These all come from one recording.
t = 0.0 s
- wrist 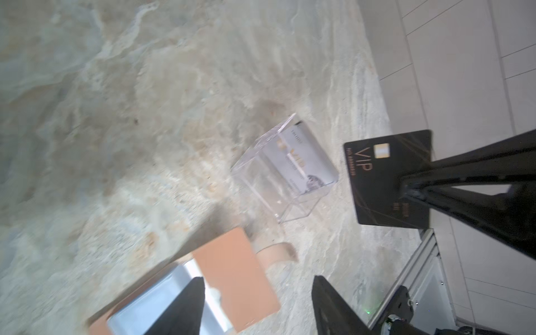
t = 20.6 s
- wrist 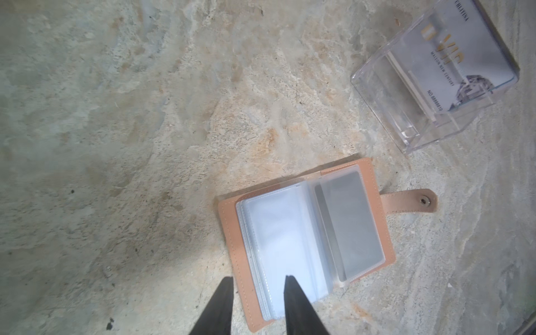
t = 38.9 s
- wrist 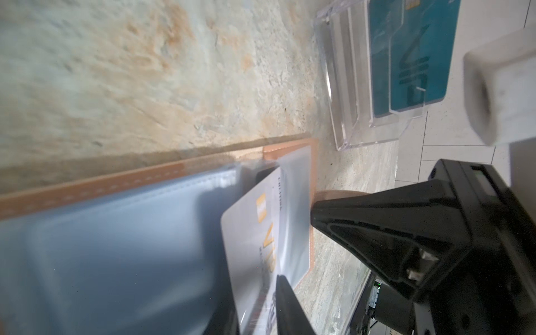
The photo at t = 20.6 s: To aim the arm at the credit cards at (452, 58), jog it 7 inches right and 4 inches up.
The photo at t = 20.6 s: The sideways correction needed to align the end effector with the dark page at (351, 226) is 4 inches right.
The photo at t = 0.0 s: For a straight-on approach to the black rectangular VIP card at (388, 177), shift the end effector 4 inches right and 1 inch up.
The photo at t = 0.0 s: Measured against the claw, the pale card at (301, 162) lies right.
